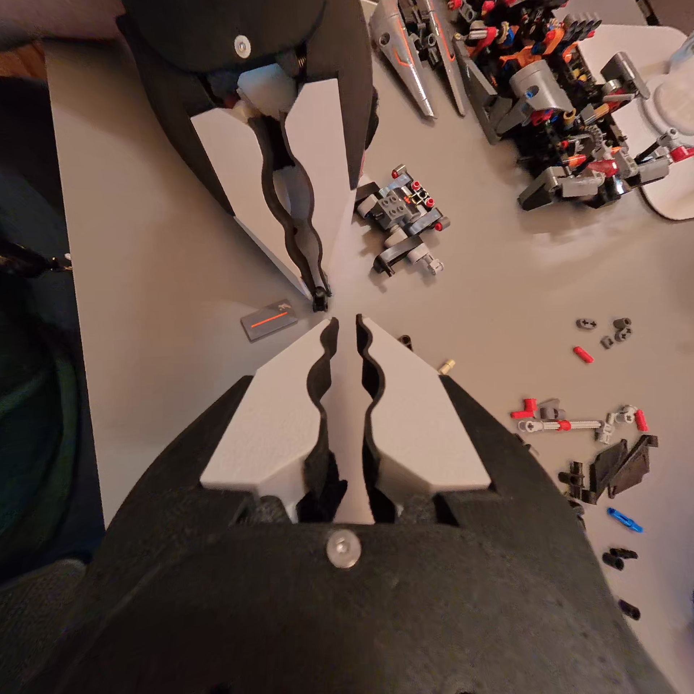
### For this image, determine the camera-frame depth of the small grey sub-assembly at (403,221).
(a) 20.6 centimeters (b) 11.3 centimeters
a

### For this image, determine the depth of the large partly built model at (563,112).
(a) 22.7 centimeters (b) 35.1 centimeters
a

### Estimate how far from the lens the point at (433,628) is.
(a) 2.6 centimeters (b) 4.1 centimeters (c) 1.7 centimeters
b

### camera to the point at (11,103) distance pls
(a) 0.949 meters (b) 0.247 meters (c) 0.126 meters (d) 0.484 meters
b

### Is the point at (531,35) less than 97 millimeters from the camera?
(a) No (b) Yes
a

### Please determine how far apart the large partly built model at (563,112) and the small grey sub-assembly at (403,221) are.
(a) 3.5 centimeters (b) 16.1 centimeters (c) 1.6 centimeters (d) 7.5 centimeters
b

